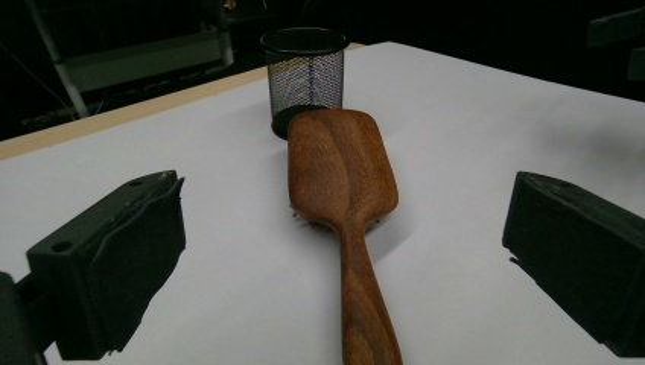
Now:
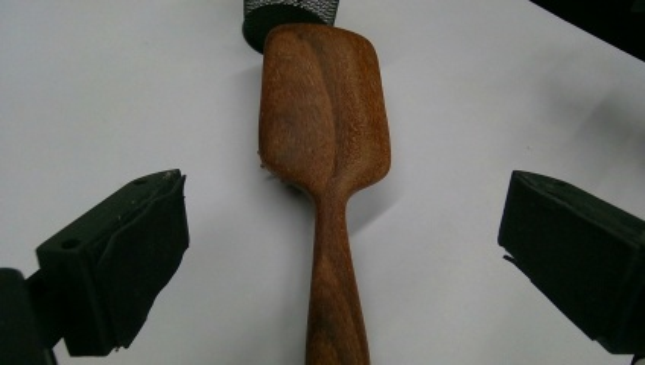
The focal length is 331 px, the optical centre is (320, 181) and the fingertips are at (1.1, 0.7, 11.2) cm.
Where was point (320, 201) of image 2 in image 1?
[341, 229]
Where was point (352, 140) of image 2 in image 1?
[362, 182]
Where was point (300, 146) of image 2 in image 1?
[321, 191]
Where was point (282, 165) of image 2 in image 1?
[308, 206]
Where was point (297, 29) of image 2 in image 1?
[311, 114]
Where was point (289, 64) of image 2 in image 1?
[308, 137]
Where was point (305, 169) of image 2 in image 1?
[326, 207]
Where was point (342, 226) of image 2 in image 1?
[362, 246]
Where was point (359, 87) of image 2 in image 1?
[364, 145]
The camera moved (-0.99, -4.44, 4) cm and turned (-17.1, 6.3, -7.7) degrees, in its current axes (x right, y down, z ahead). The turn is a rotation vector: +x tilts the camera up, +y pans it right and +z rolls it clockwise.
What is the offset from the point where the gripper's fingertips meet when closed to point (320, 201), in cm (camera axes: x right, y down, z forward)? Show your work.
In image 1: (341, 229)
Lens distortion: small
Without the rotation = (341, 229) rotated by (17.1, -6.3, 7.7) degrees = (304, 130)
Disparity in y = 130 - 201 = -71 px
Pixels from centre = 130 - 181 = -51 px
Depth = (focal length * move down - pixels from centre * move ahead) / disparity = (331 * (-4.44) - (-51) * 4) / (-71) = (-1469.64 - (-204)) / (-71) = -1265.64 / (-71) = 17.8 cm
Right of the camera = (x - centre x) * depth / focal length = (320 - 320) * 17.8 / 331 = 0.0 cm
Down from the camera = (y - centre y) * depth / focal length = (201 - 181) * 17.8 / 331 = 1.1 cm
From the fingertips = (right, down, depth) - fingertips = (0.0, 1.1, 17.8) - (1.1, 0.7, 11.2) = (-1.1, 0.4, 6.6) cm
Is that point where the fingertips would close? no
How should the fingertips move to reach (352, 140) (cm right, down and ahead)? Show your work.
In image 1: (362, 182)
Lens distortion: small
Without the rotation = (362, 182) rotated by (17.1, -6.3, 7.7) degrees = (333, 84)
Disparity in y = 84 - 140 = -56 px
Pixels from centre = 84 - 181 = -97 px
Depth = (focal length * move down - pixels from centre * move ahead) / disparity = (331 * (-4.44) - (-97) * 4) / (-56) = (-1469.64 - (-388)) / (-56) = -1081.64 / (-56) = 19.3 cm
Right of the camera = (x - centre x) * depth / focal length = (352 - 320) * 19.3 / 331 = 1.9 cm
Down from the camera = (y - centre y) * depth / focal length = (140 - 181) * 19.3 / 331 = -2.4 cm
From the fingertips = (right, down, depth) - fingertips = (1.9, -2.4, 19.3) - (1.1, 0.7, 11.2) = (0.8, -3.1, 8.1) cm
Is that point where the fingertips would close? no
